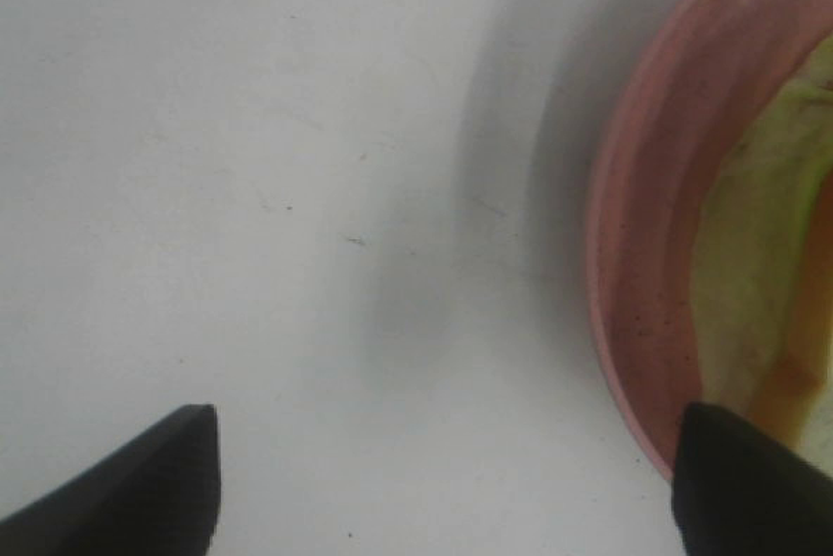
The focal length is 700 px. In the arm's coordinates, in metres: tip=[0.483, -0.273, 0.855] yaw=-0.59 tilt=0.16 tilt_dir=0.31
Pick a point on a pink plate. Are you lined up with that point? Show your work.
Pink plate: at (749, 21)
Where the gripper would land: (411, 294)
Offset right in the image ~ 0.098 m
Offset up in the image ~ 0.081 m
Image right, in the arm's axes = (cos(yaw), sin(yaw)) = (cos(-0.59), sin(-0.59)) = (0.831, -0.556)
Image up, in the arm's axes = (-sin(yaw), cos(yaw)) = (0.556, 0.831)
Move = offset right * image right + offset up * image up = 0.098 * (0.831, -0.556) + 0.081 * (0.556, 0.831) = (0.126, 0.013) m
Goal = tip + move = (0.483, -0.273) + (0.126, 0.013) = (0.609, -0.260) m
Distance to move = sqrt(0.126**2 + 0.013**2) = 0.127 m
Lined up (within 0.02 m)? 0.127 >= 0.02, so no
